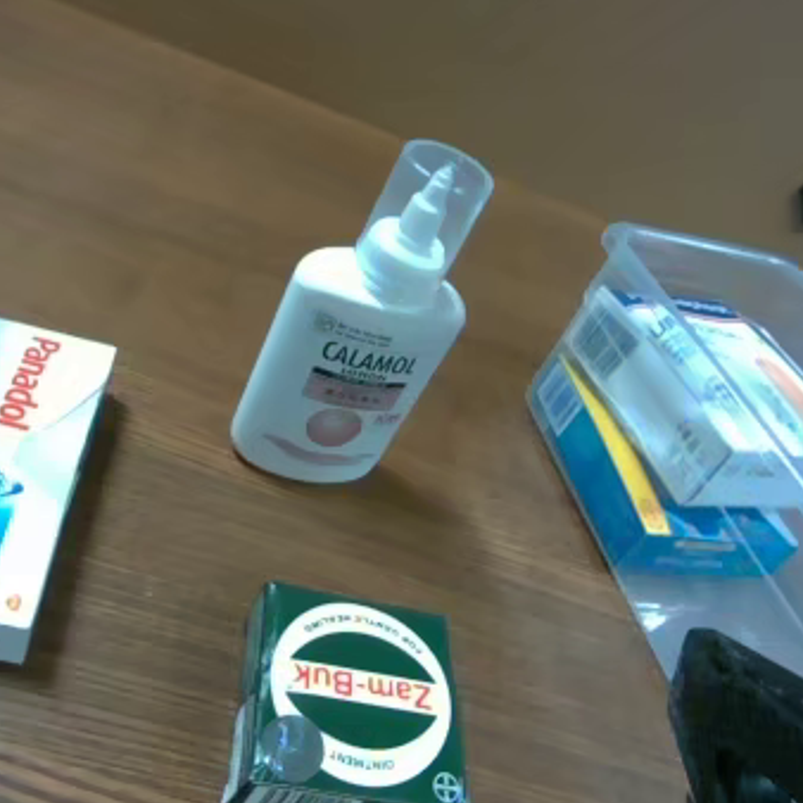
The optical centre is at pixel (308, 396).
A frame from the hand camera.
- Tell me the x, y, z offset in cm from the gripper's fingertips to the small white bottle, along camera axes x right, y down, z forward.
= 2.2, -5.9, 15.6
